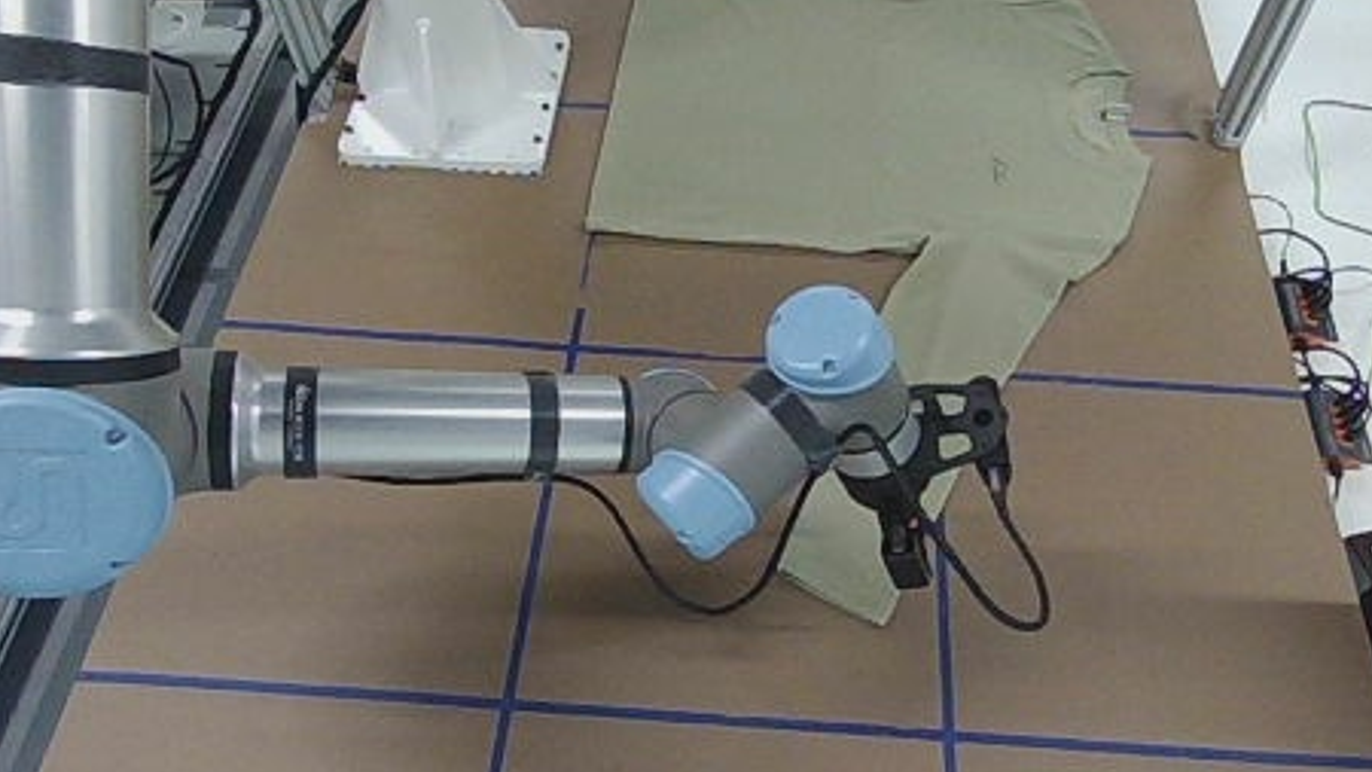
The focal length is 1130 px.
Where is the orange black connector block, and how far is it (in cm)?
(1309, 312), 137.6 cm
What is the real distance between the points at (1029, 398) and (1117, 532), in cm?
17.5
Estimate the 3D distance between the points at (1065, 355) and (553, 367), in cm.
56.8
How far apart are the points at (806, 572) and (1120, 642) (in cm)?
30.1
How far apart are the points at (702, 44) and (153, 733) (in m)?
1.069
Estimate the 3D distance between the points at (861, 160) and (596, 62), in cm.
39.5
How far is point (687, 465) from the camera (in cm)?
71.2
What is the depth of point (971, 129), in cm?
145.4
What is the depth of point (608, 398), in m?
0.824
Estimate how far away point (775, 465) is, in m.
0.715
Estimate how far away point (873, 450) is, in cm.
77.4
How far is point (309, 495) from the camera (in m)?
1.148
